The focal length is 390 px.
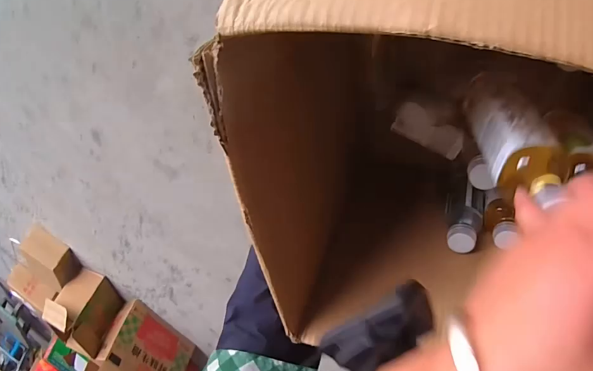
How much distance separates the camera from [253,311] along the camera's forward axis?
462 millimetres

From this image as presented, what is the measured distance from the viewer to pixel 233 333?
44.6cm

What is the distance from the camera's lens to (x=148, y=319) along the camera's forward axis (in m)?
1.52

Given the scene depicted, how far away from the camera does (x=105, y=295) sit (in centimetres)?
148.9

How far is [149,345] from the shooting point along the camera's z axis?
144.5 cm

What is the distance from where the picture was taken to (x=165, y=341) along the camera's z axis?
1510mm

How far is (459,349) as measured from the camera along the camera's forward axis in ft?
0.41
